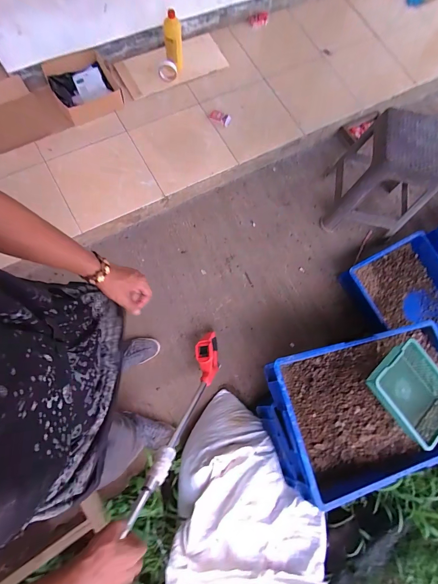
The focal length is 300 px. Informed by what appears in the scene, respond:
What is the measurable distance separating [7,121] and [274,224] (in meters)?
1.304

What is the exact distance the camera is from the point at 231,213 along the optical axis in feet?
5.071

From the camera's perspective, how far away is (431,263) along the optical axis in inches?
58.93

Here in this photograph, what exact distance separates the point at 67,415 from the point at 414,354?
112.7 centimetres

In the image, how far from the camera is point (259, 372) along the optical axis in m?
1.330

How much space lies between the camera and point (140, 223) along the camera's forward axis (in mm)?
1481

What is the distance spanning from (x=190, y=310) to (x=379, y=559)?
3.934ft

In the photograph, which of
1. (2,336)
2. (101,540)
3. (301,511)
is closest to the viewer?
(2,336)

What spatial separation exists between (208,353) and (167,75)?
1432 millimetres

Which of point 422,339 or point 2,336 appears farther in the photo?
point 422,339

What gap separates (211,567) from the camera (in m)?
0.942

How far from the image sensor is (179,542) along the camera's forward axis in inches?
38.47

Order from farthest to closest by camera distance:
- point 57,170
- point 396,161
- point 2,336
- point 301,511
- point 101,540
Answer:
point 57,170 → point 396,161 → point 301,511 → point 101,540 → point 2,336

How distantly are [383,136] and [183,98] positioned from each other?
1012 millimetres

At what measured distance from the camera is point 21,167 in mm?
1377

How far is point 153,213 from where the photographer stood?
1.464m

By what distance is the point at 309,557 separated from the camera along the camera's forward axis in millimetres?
993

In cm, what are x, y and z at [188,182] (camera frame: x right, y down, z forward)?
(-14.8, -52.7, 146.0)

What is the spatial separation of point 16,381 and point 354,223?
1.672 metres

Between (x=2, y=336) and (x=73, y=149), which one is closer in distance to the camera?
(x=2, y=336)

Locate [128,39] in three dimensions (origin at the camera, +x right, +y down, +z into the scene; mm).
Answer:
(-447, -1249, 1521)

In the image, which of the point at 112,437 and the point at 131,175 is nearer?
the point at 112,437

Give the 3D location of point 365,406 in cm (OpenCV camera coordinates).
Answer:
(51.2, 39.9, 102.2)
